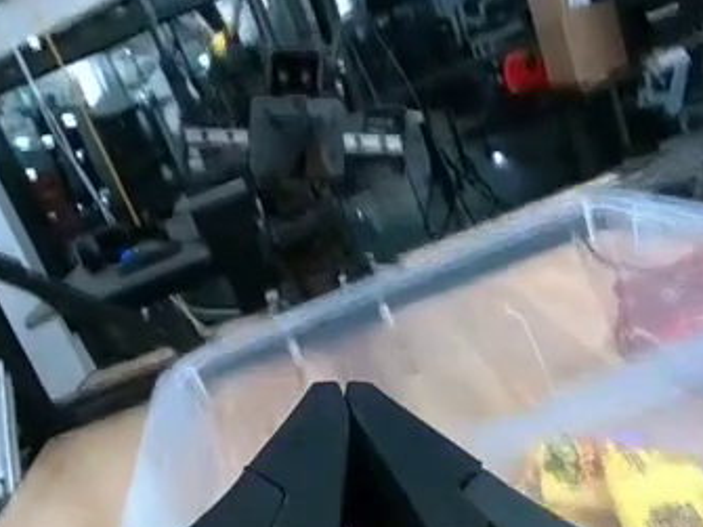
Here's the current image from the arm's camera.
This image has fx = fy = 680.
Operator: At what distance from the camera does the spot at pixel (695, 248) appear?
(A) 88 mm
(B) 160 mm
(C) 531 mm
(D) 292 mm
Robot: (D) 292 mm
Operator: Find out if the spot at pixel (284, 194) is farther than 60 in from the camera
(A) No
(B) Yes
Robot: (A) No
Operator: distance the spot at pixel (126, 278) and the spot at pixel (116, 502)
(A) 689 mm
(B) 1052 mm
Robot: (A) 689 mm
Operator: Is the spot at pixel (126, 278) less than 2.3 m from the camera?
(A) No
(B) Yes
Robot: (B) Yes
